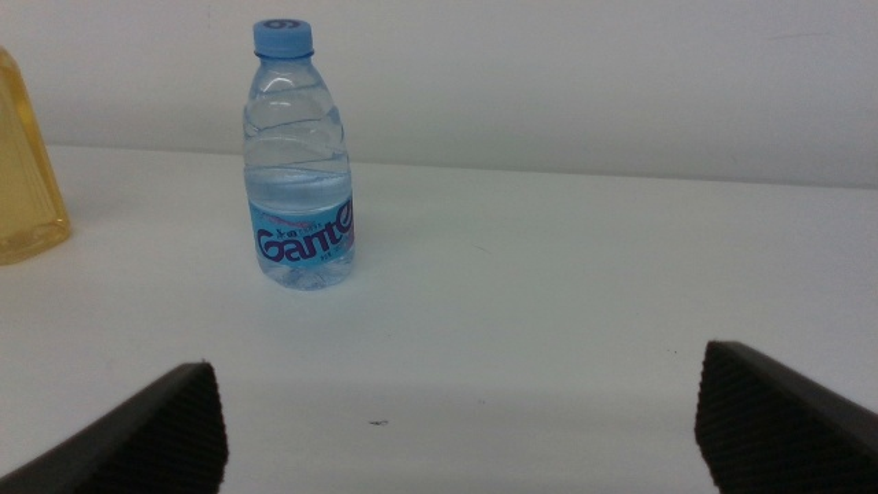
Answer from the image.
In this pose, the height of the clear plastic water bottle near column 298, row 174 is 15.9 cm.
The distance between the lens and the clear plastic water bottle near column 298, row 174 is 36.8 cm.
